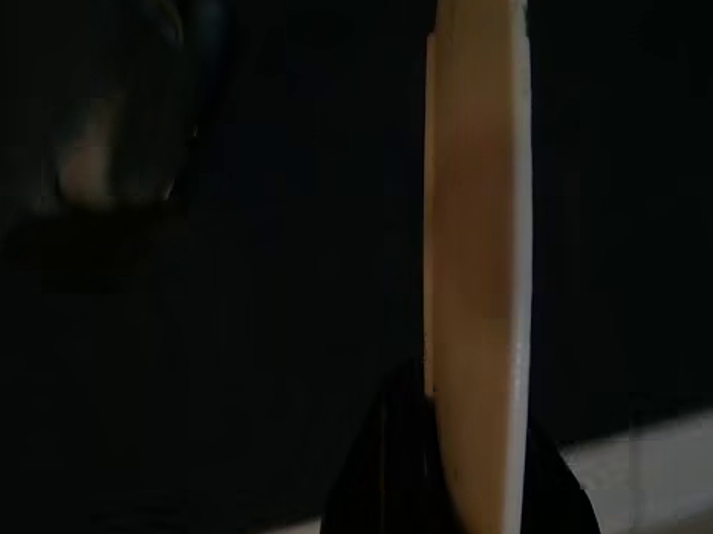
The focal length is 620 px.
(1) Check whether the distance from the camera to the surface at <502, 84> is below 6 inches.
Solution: Yes
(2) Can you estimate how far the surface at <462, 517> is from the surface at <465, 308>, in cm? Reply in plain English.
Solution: Between the surface at <465, 308> and the surface at <462, 517>, the distance is 2.4 centimetres.
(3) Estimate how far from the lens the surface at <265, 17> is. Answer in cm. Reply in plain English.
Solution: From where the picture was taken, the surface at <265, 17> is about 54.3 centimetres away.
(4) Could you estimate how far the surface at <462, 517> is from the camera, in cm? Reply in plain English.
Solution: The surface at <462, 517> sits 7.0 centimetres from the camera.
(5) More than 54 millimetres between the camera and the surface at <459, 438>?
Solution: Yes
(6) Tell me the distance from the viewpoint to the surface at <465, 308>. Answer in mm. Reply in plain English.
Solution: The camera sees the surface at <465, 308> at a depth of 72 millimetres.
